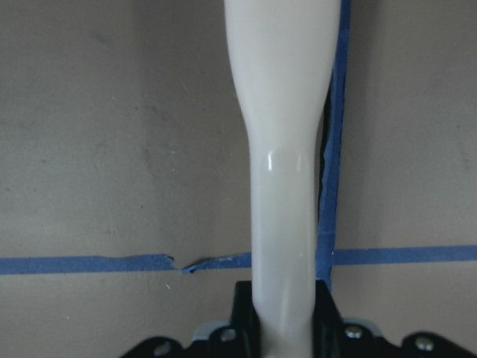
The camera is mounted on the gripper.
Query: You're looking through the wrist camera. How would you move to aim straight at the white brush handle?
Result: The offset is 0.3 cm left and 11.0 cm up.
